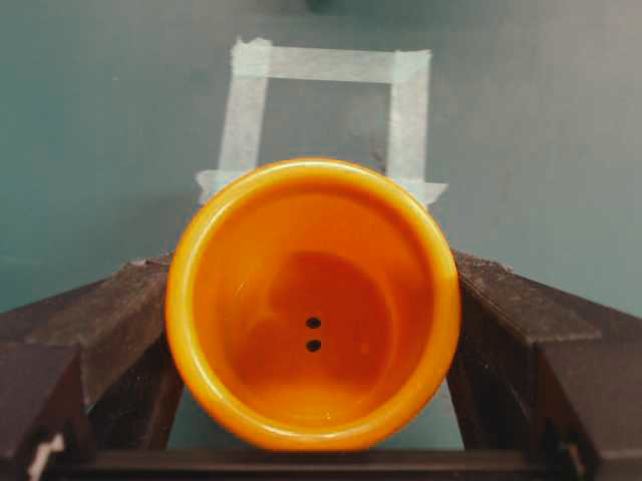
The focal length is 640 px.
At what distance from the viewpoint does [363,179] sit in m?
0.125

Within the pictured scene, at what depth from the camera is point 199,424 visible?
0.563 feet

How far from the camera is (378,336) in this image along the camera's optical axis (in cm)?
14.3

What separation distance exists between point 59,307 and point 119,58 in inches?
5.20

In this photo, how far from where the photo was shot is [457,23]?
0.210m

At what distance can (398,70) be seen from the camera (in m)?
0.203

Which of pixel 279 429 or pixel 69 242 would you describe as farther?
pixel 69 242

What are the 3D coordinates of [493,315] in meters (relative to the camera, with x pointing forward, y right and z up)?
(0.100, 0.029, -0.012)

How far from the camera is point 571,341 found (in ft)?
0.280

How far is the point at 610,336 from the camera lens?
8.6 centimetres

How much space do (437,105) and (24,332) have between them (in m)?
0.146

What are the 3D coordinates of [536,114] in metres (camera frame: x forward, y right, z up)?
(0.196, 0.070, 0.038)

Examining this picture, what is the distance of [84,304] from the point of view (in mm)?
99

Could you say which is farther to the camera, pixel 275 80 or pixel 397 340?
pixel 275 80

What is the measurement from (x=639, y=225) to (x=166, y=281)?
0.137 metres

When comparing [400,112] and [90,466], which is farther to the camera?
[400,112]

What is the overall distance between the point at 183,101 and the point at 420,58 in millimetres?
77

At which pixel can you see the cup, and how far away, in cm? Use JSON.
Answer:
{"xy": [313, 306], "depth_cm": 15.3}
